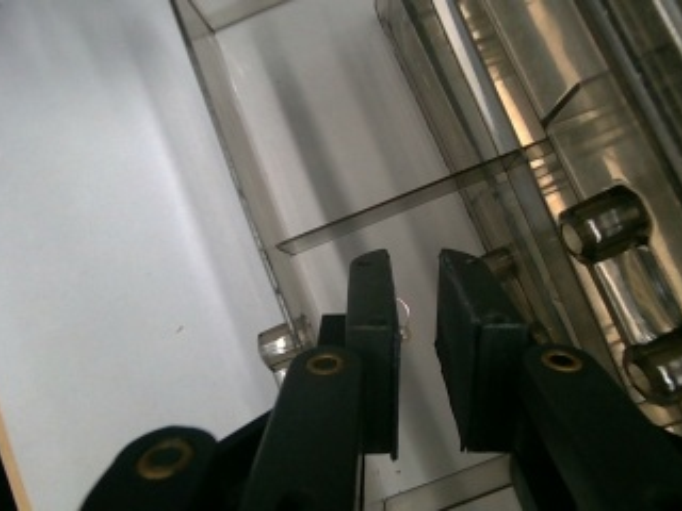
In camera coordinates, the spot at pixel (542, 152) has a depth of 3.8 inches.
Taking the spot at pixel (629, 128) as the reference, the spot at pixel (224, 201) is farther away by 4.0 inches.
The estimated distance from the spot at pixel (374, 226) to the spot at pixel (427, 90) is 1.9 inches.
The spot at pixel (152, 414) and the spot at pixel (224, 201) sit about 3.1 inches from each other.
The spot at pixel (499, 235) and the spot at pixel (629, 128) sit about 2.9 inches from each other.
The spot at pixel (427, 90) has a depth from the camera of 6.0 inches.
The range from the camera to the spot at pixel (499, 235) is 5.5 inches.
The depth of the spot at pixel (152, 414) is 6.5 inches.
